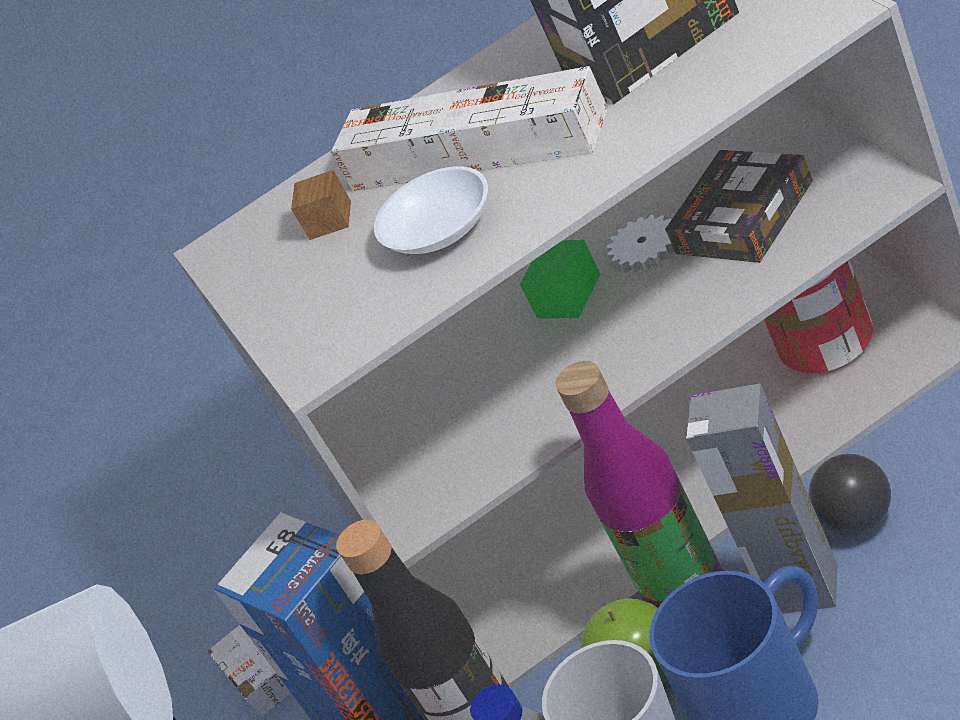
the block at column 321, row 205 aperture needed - 0.04 m
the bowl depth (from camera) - 1.25 m
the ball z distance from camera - 1.29 m
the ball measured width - 0.05 m
